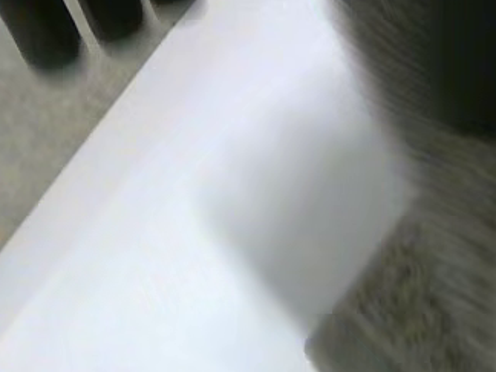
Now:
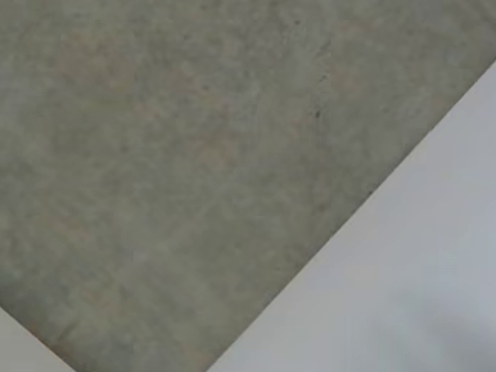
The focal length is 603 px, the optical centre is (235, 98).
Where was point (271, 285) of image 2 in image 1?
[70, 139]
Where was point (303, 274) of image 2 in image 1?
[104, 121]
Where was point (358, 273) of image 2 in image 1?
[153, 102]
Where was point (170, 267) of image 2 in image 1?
out of view
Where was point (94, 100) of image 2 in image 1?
out of view
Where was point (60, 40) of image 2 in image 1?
out of view
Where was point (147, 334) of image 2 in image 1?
out of view
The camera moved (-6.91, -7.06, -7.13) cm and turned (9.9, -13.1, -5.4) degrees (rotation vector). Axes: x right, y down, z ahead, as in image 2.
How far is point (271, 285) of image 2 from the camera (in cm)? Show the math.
In image 1: (70, 139)
Lens distortion: small
Without the rotation = (70, 139) rotated by (-9.9, 13.1, 5.4) degrees = (202, 234)
Parallax in x = 202 - 271 = -69 px
Pixels from centre = 202 - 235 = -33 px
Depth = (focal length * move right - pixels from centre * move ahead) / parallax = (603 * (-6.91) - (-33) * (-7.13)) / (-69) = (-4166.73 - 235.29) / (-69) = -4402.02 / (-69) = 63.8 cm
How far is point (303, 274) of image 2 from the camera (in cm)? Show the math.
In image 1: (104, 121)
Lens distortion: small
Without the rotation = (104, 121) rotated by (-9.9, 13.1, 5.4) degrees = (236, 220)
Parallax in x = 236 - 303 = -67 px
Pixels from centre = 236 - 235 = 1 px
Depth = (focal length * move right - pixels from centre * move ahead) / parallax = (603 * (-6.91) - 1 * (-7.13)) / (-67) = (-4166.73 - (-7.13)) / (-67) = -4159.6 / (-67) = 62.1 cm
